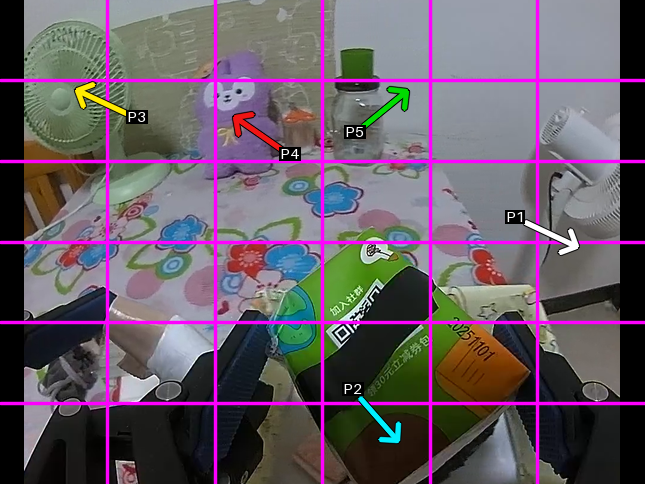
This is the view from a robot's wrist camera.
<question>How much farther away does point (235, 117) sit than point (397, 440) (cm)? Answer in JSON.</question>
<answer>{"value_cm": 49.6}</answer>
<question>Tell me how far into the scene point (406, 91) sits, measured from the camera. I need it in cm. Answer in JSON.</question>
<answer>{"value_cm": 66.8}</answer>
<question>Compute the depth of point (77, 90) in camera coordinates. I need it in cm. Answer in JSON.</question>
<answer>{"value_cm": 42.5}</answer>
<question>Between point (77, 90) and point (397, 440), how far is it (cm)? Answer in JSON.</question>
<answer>{"value_cm": 58.3}</answer>
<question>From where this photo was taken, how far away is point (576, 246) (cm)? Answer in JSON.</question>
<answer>{"value_cm": 93.7}</answer>
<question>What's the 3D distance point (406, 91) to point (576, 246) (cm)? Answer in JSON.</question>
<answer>{"value_cm": 74.1}</answer>
